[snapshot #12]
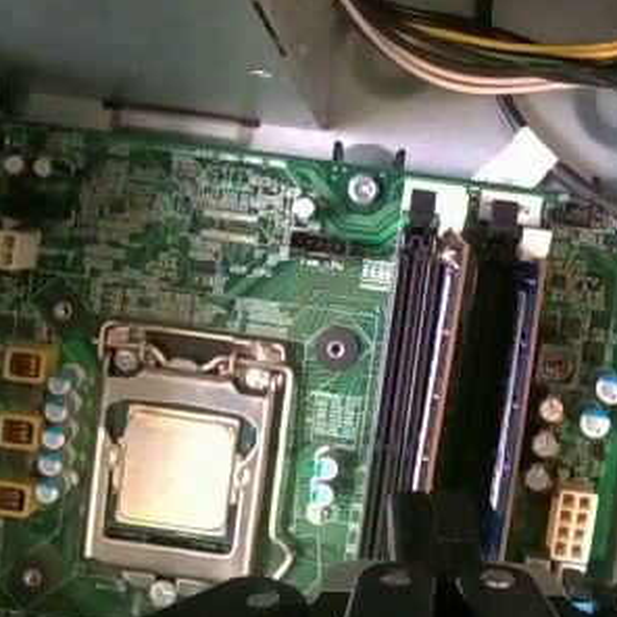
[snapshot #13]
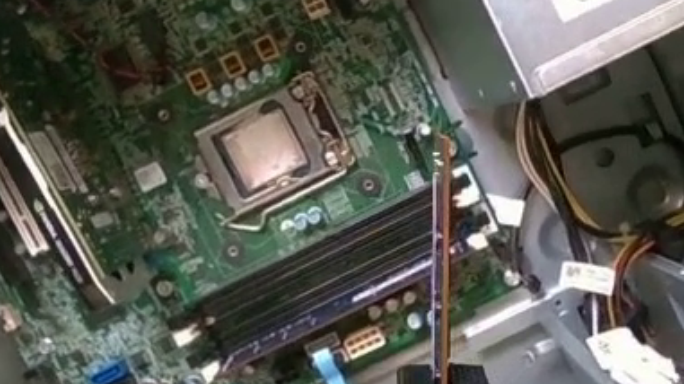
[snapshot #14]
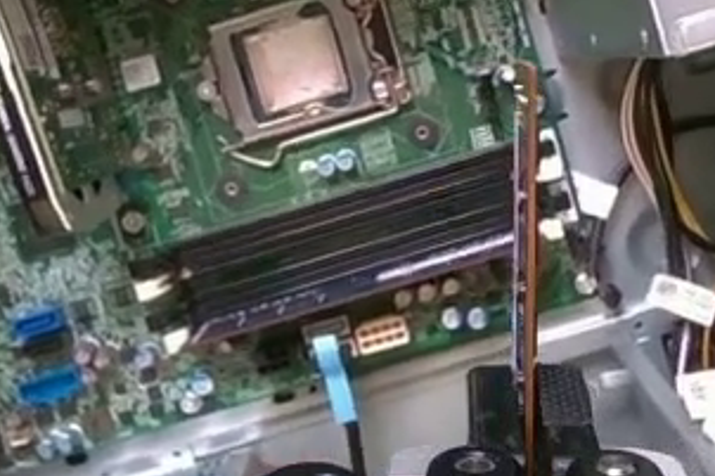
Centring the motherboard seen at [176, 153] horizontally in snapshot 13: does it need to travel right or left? right
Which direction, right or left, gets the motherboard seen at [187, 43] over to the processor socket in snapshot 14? right
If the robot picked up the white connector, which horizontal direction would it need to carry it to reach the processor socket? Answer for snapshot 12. right
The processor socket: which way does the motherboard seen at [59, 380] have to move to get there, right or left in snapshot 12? right
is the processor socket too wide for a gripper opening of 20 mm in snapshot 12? yes
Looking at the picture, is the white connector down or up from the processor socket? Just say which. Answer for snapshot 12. up
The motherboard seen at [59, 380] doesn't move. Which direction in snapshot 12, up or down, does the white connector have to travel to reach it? down
